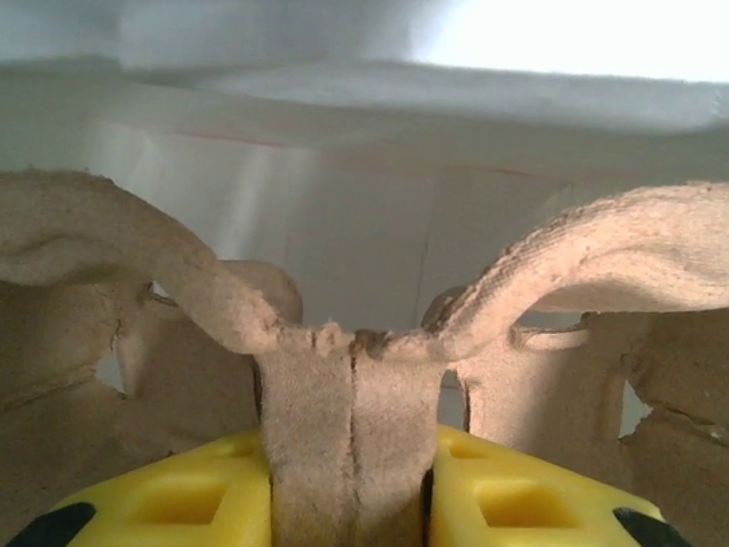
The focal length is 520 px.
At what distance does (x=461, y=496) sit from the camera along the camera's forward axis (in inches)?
2.60

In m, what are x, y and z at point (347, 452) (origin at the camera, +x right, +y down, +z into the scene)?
(-0.002, 0.023, 0.066)

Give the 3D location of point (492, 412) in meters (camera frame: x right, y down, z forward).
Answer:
(0.027, 0.029, 0.111)

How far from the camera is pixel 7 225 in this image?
67 mm

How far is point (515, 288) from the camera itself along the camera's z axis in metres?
0.06

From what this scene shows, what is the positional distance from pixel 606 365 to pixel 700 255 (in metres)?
0.05

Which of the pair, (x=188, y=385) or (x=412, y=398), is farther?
(x=188, y=385)

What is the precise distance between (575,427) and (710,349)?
0.03m

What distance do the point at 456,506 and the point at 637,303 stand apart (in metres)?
0.04

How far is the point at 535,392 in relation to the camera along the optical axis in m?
0.11

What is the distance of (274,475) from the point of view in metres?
0.07

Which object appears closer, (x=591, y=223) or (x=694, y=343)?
(x=591, y=223)

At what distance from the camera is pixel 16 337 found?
10.0 cm

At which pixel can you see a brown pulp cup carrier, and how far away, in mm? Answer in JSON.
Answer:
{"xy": [347, 408], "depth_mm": 66}

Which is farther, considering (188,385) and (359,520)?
(188,385)

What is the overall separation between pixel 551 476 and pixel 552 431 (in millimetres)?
50

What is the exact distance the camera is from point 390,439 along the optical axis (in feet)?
0.22

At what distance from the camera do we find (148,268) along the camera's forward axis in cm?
6.4
